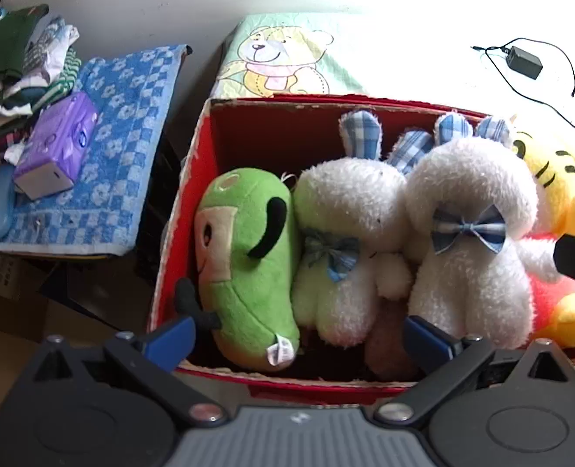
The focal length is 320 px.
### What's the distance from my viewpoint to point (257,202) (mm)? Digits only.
188

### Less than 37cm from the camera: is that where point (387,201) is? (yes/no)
Yes.

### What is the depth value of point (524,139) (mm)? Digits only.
176

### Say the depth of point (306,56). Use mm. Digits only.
436

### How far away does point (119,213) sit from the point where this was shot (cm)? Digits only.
35.6

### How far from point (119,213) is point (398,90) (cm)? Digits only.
39.9

